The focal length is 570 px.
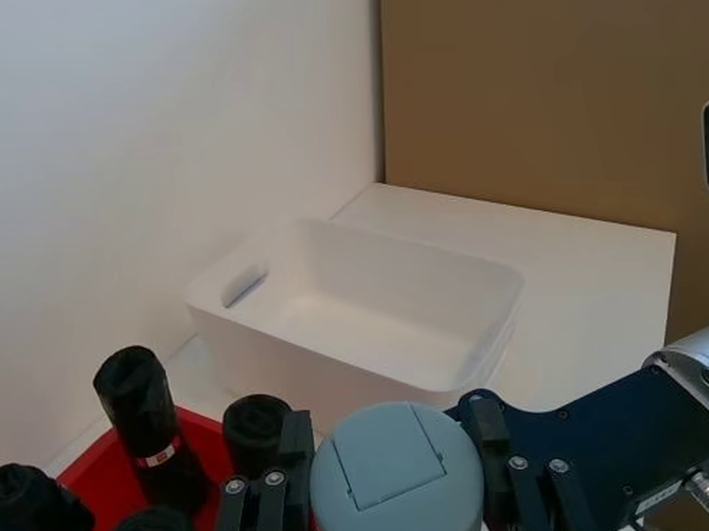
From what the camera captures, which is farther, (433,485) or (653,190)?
(653,190)

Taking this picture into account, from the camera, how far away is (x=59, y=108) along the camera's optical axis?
0.469 meters

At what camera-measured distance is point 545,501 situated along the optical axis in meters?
0.157

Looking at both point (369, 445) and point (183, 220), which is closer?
point (369, 445)

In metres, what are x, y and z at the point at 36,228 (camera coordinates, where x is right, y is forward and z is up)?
(-0.265, 0.477, 0.032)

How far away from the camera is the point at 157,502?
0.449m

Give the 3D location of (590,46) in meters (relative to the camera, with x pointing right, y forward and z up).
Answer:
(0.324, 0.757, 0.301)

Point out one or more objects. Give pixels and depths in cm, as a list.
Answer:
- white box (353, 294): 68.3 cm

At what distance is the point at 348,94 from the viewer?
2.896ft

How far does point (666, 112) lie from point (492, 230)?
28.6 centimetres

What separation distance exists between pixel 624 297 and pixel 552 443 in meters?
0.551

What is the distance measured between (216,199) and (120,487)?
1.066ft

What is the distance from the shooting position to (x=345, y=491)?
169 mm

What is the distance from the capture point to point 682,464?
0.676ft

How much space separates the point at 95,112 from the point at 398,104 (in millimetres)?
552

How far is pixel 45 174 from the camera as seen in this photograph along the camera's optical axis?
47.2 centimetres

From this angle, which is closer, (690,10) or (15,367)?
(15,367)

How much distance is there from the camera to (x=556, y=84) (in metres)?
0.801
